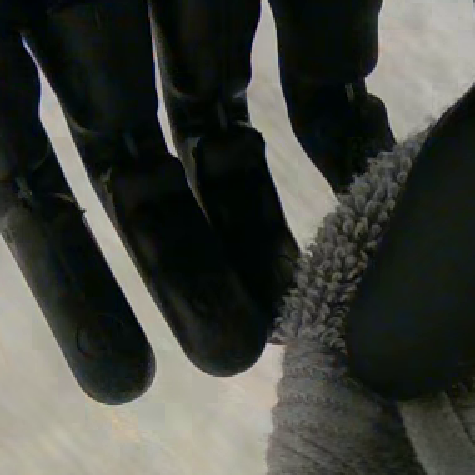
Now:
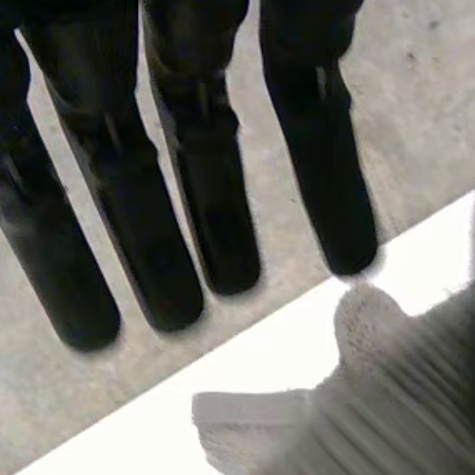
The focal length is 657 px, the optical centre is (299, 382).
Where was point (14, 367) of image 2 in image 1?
out of view
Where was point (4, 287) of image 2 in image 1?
out of view
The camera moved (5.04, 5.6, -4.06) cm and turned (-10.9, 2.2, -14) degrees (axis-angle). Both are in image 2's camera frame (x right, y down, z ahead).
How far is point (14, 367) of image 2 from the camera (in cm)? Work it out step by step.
Same point in image 1: out of view, so can't triangulate
Depth ≈ 63.2 cm
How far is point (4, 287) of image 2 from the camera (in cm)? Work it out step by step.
Same point in image 1: out of view, so can't triangulate
Depth ≈ 61.3 cm
